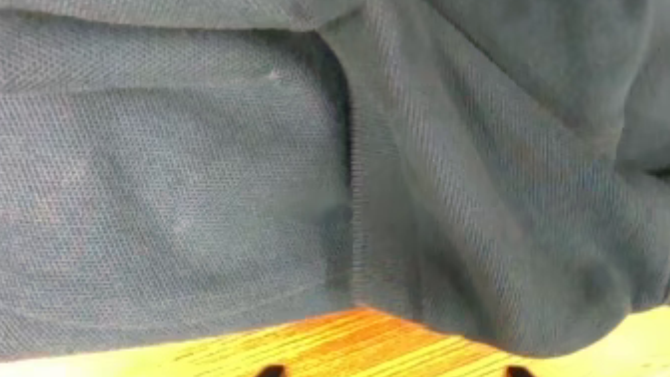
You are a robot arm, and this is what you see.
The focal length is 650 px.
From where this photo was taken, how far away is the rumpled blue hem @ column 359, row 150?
17.0 centimeters.
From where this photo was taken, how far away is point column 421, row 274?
18.0 centimeters.
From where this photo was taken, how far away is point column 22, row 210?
15.4 centimeters.
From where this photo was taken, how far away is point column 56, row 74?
14.5 centimeters.
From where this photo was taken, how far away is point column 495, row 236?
17.0 centimeters.
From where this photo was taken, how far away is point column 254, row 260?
17.9 centimeters.
